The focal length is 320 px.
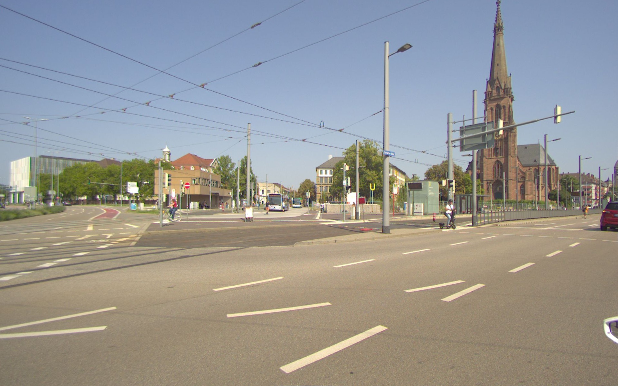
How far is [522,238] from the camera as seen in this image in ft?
40.3

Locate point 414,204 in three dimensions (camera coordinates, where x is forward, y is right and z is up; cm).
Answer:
(3926, 1271, -103)

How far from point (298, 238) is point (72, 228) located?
12377 millimetres

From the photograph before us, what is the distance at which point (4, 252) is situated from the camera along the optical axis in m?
9.40

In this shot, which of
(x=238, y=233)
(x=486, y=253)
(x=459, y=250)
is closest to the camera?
(x=486, y=253)

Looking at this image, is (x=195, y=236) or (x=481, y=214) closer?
(x=195, y=236)

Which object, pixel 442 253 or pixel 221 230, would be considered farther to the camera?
pixel 221 230

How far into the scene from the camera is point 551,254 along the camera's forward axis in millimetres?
8508

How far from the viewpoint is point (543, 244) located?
10.6 meters

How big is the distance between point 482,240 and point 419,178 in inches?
1135

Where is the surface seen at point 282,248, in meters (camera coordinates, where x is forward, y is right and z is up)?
(10.20, -0.92, -1.63)

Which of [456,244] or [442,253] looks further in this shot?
[456,244]

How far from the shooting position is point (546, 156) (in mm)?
35112

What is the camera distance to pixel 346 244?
37.0ft

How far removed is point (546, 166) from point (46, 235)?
143ft

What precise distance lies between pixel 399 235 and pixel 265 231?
268 inches

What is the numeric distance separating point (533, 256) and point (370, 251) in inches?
167

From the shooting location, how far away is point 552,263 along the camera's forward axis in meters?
7.31

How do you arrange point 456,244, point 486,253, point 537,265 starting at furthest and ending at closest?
point 456,244 → point 486,253 → point 537,265

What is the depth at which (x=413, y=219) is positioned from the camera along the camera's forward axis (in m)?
29.7

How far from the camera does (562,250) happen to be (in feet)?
30.8

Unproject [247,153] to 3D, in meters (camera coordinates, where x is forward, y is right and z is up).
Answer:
(25.74, -5.21, 3.22)

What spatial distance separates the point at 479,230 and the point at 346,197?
52.2 meters
